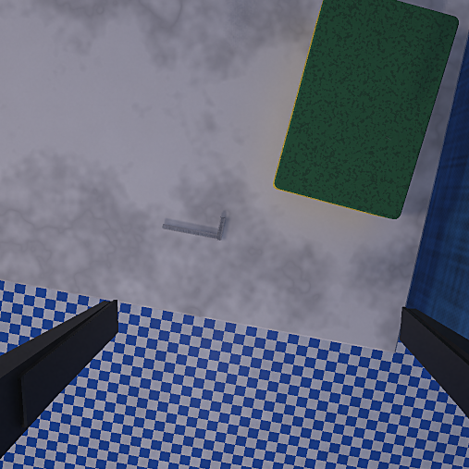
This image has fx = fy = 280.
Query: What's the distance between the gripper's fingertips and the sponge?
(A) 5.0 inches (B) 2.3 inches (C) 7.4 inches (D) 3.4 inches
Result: (A)
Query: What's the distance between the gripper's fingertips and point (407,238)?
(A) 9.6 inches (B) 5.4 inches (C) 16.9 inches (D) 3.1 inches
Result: (B)
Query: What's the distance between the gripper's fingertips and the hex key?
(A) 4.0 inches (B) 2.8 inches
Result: (A)
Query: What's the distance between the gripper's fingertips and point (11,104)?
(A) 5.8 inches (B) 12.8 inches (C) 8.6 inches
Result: (C)
